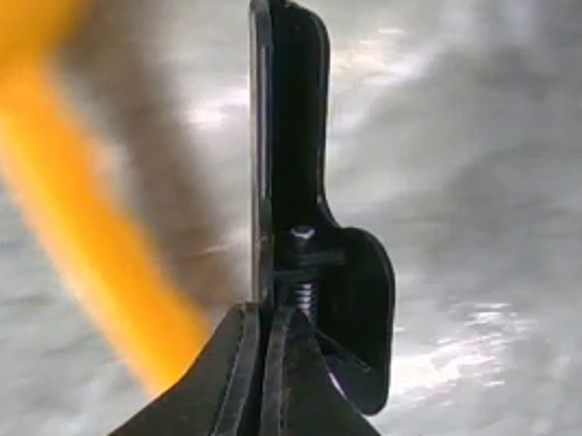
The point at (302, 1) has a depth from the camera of 23.1cm.
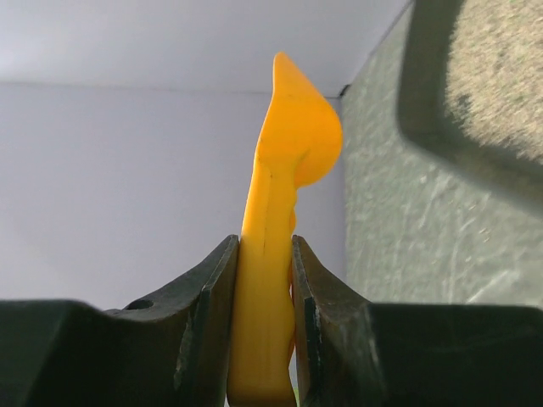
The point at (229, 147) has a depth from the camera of 82.9cm.
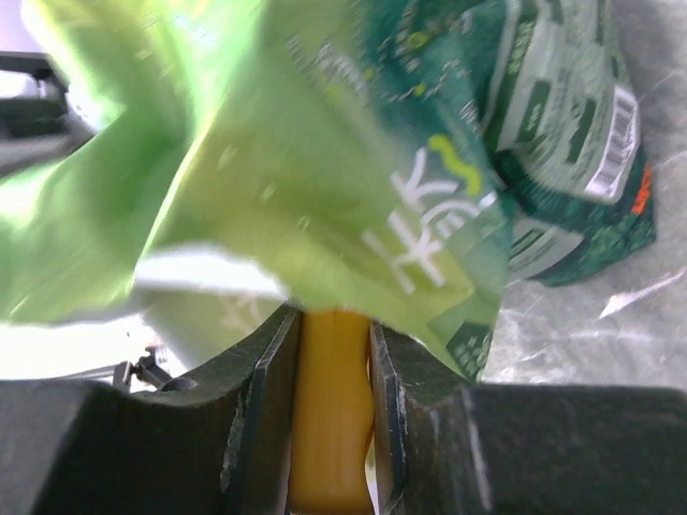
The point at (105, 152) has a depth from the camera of 11.8cm.
